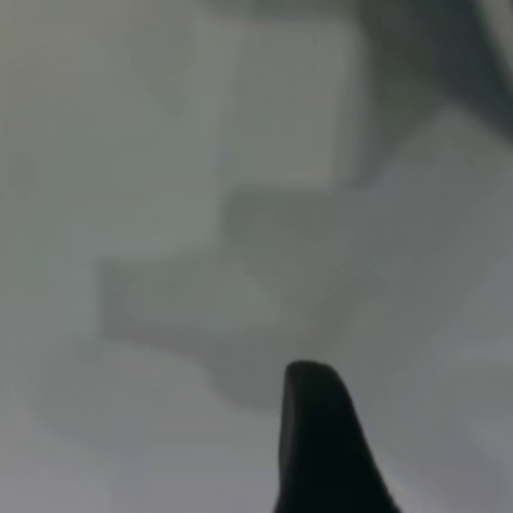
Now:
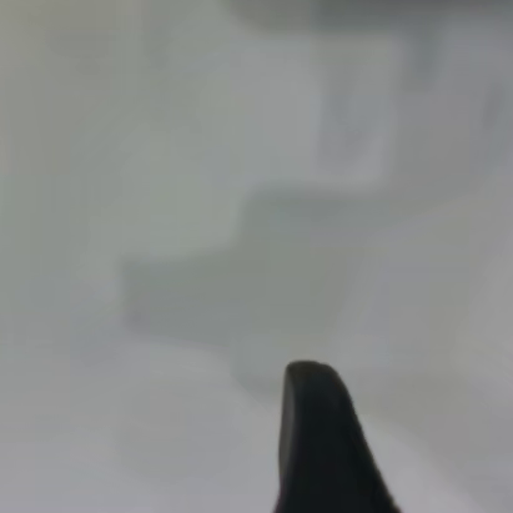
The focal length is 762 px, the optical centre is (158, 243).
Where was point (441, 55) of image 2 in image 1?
out of view
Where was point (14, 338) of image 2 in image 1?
out of view
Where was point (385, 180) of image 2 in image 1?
out of view
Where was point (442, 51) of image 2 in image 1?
out of view
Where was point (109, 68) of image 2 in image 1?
out of view
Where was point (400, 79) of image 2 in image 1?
out of view
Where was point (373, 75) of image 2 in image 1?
out of view
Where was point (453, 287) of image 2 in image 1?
out of view
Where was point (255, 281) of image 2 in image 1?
out of view
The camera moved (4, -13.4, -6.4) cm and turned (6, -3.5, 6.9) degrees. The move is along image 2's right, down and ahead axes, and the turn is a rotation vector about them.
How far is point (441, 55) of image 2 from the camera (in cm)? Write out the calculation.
In image 1: out of view, so can't triangulate
Estimated depth ≈ 17.0 cm
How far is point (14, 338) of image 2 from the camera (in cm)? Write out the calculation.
In image 1: out of view, so can't triangulate
Estimated depth ≈ 22.6 cm
